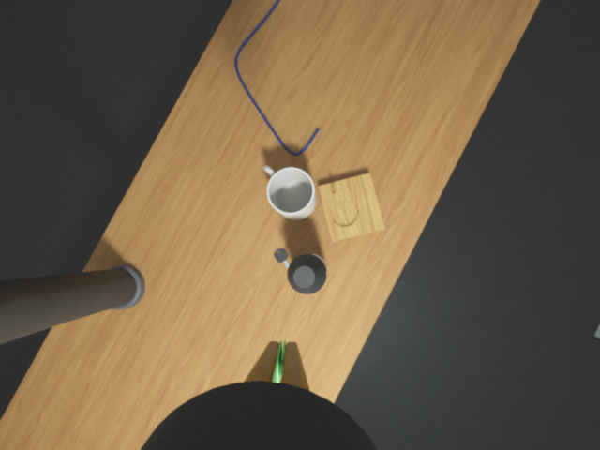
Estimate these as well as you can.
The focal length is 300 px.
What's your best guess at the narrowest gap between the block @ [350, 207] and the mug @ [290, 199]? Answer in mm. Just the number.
8
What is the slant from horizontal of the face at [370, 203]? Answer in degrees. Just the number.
0
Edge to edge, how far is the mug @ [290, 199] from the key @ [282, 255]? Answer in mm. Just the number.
61
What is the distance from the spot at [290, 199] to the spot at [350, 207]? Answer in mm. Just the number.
122
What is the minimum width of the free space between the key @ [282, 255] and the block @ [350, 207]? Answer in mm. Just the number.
91
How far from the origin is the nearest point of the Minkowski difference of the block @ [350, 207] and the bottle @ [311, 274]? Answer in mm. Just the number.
36
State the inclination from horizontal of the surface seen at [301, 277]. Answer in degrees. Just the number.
0
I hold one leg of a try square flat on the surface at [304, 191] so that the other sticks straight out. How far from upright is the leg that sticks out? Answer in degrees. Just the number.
1
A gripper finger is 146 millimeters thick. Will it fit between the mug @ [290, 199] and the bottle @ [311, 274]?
Nope
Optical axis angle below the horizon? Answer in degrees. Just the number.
83
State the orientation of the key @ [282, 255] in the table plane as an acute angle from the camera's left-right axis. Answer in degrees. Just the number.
57
